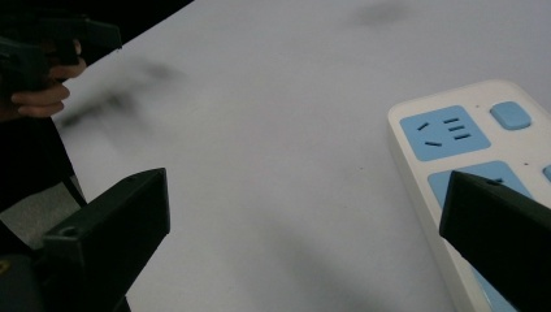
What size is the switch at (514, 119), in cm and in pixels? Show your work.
Physical size ≈ 1.7 cm
Edge pixels: (499, 104), (523, 128)
Size in the image = sqrt((523 - 499)^2 + (128 - 104)^2) = 34 px
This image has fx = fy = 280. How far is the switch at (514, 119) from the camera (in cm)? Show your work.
Depth = focal length * physical size / size in the image = 280 * 1.7 / 34 = 14.0 cm
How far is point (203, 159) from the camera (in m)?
0.246
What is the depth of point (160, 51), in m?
0.454
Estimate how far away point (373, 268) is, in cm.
14.6
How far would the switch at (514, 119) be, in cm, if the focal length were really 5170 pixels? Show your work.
Depth = focal length * physical size / size in the image = 5170 * 1.7 / 34 = 258.5 cm
